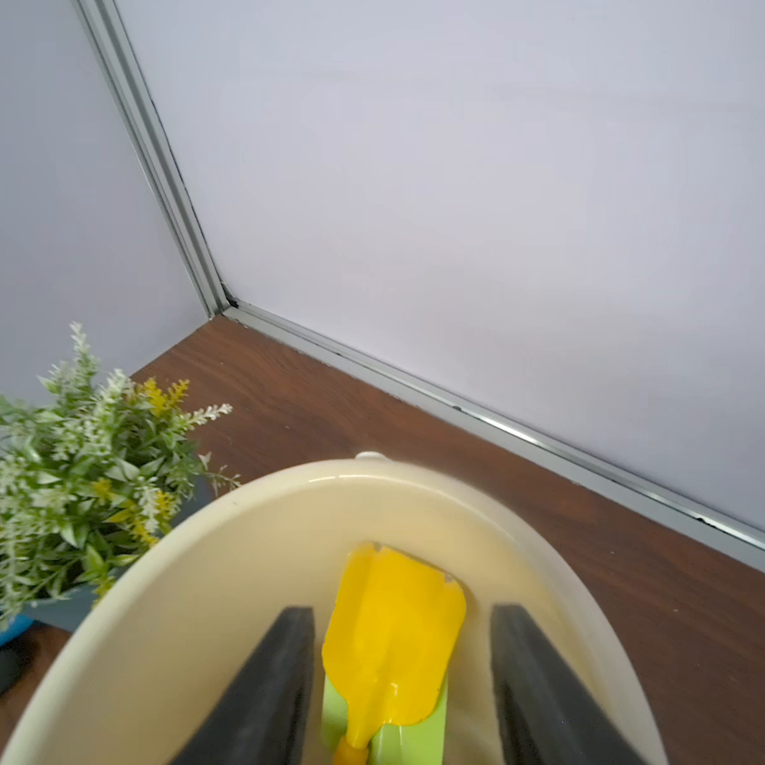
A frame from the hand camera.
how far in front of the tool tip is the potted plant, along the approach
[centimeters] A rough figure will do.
11
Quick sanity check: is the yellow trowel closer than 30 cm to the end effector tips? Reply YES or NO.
YES.
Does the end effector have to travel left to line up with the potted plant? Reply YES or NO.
YES.
